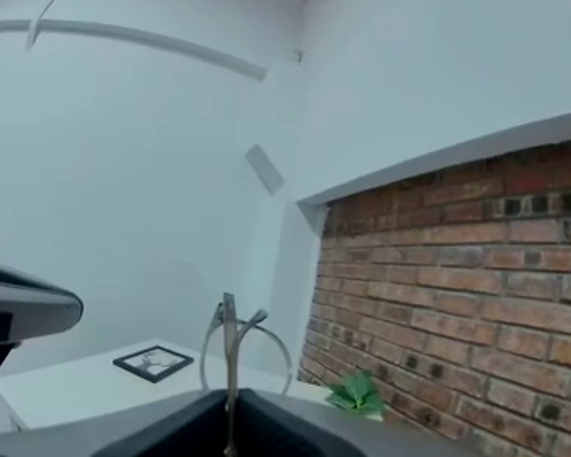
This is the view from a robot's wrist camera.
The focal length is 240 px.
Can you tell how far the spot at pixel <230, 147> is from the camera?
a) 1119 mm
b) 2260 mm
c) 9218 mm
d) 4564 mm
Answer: a)
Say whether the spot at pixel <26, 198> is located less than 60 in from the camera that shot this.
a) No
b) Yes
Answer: b)
